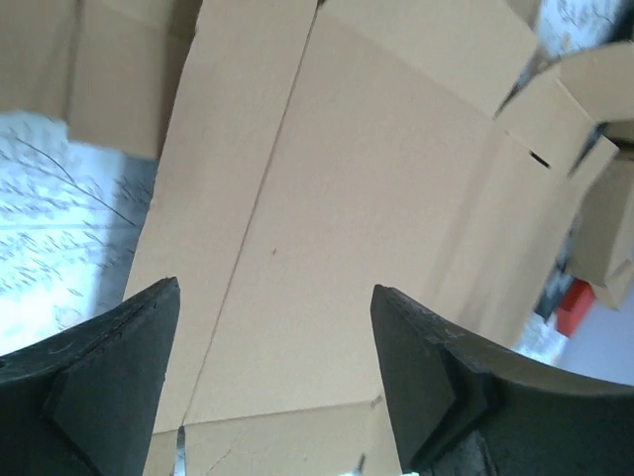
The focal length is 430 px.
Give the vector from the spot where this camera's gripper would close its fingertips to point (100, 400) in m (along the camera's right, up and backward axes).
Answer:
(-0.029, -0.011, 0.069)

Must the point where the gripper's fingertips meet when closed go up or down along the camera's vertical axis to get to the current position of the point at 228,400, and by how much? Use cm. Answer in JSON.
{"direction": "down", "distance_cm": 8.4}

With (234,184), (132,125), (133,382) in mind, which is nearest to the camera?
(133,382)

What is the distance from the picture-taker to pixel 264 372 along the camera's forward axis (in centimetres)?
28.2

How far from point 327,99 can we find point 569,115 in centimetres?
32.0

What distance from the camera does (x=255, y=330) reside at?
0.265 m

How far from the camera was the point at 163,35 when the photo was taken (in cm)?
18.0

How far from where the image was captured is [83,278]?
0.200 metres

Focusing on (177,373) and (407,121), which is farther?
(407,121)

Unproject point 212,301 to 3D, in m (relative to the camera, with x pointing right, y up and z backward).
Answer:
(-0.060, -0.036, -0.237)

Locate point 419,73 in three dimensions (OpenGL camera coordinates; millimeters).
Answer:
(65, 105, -278)

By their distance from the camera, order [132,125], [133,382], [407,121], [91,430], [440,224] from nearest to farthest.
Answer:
[91,430] < [133,382] < [132,125] < [407,121] < [440,224]

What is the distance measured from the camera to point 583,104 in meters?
0.438

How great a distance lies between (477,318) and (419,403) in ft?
1.396

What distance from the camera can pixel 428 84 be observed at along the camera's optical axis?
0.946ft

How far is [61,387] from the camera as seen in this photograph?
0.214 ft

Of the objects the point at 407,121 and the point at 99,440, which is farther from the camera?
the point at 407,121

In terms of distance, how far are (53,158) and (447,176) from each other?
0.905 ft

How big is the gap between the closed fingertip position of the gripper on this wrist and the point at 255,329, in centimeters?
12.5

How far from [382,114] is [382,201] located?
60 mm

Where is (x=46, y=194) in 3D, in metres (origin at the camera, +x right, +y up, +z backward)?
(-0.120, 0.019, -0.179)

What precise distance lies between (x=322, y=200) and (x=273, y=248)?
4.3cm

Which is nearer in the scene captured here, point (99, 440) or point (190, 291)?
point (99, 440)

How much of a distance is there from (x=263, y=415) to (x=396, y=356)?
7.97 inches

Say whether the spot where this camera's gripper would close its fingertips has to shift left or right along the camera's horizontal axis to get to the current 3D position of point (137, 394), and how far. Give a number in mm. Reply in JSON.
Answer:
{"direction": "left", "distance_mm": 30}

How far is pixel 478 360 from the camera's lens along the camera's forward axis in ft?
0.274

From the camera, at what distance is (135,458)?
9.9cm
